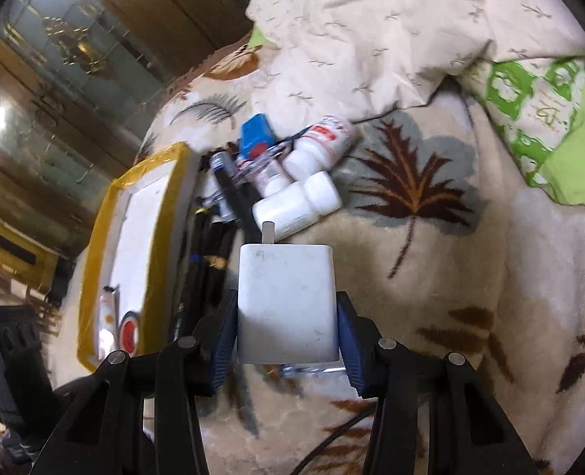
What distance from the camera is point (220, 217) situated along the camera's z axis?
0.745 ft

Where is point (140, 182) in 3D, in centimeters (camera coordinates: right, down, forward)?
(-24.0, -8.8, 32.7)

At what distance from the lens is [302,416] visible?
12.9cm

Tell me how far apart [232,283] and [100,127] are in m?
1.38

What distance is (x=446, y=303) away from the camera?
11.9 cm

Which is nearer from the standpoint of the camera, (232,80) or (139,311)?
(139,311)

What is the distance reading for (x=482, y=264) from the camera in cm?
11.5

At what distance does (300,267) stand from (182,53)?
1.14 metres

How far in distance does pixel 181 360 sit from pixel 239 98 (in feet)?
1.18

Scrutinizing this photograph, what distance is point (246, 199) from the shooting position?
200 mm

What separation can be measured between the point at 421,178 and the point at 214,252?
0.18 m

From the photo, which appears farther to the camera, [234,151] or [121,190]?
[121,190]

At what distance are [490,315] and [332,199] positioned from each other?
0.13 metres

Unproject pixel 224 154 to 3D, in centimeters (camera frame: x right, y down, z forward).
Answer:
(-7.4, -9.3, 25.4)

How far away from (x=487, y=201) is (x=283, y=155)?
0.18m

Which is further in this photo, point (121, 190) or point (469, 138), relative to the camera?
point (121, 190)

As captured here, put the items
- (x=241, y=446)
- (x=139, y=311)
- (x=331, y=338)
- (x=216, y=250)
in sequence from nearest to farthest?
(x=331, y=338) → (x=241, y=446) → (x=216, y=250) → (x=139, y=311)

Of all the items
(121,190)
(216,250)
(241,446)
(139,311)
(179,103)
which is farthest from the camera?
(179,103)

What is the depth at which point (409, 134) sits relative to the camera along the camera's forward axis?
0.18 m

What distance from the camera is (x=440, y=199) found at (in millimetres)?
145

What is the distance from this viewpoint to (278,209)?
0.551 feet

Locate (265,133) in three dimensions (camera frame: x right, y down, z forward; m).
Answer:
(-0.025, -0.101, 0.221)

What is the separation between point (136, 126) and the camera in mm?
1000
